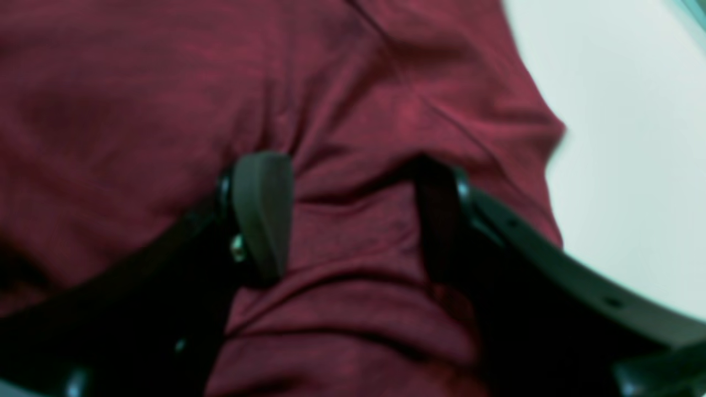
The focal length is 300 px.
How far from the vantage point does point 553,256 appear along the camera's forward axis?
64 mm

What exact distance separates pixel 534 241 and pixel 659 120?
201 millimetres

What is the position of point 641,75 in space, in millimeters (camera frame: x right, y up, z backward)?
(185, 79, -191)

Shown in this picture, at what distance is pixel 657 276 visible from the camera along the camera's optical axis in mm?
160

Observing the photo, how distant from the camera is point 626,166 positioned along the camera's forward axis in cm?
17.0

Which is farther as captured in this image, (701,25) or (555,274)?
(701,25)

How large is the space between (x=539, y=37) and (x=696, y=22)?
177 mm

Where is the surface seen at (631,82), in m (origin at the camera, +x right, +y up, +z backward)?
(0.174, 0.073, -0.187)

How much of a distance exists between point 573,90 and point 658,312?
164 millimetres

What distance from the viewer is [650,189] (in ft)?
0.56

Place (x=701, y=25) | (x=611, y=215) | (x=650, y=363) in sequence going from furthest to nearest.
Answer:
(x=701, y=25), (x=611, y=215), (x=650, y=363)

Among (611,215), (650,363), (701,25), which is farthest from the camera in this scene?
(701,25)

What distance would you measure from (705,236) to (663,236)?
0.130ft

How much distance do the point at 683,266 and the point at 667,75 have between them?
0.423 feet

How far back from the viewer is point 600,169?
0.16 metres

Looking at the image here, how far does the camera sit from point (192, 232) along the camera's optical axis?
7.2cm

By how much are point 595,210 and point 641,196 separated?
1.51 inches

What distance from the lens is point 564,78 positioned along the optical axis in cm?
17.1

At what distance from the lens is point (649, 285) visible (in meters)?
0.16

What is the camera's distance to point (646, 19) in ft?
0.68

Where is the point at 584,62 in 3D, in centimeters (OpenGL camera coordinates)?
(13.8, 8.2, -17.9)

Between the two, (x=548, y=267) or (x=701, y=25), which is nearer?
(x=548, y=267)

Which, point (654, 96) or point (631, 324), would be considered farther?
point (654, 96)
